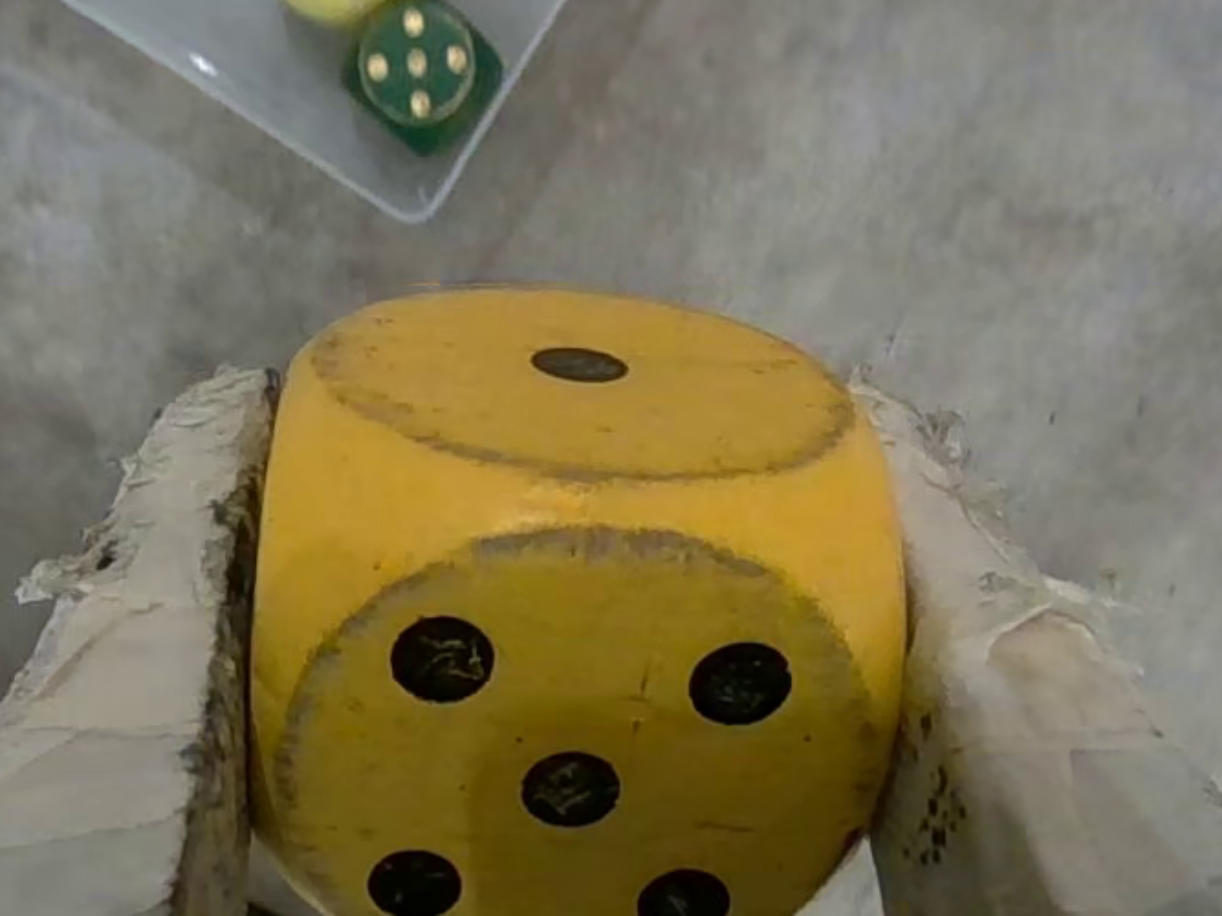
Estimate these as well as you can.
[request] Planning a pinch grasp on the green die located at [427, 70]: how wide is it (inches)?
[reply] 2.2 in
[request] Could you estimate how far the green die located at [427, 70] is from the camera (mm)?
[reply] 459 mm
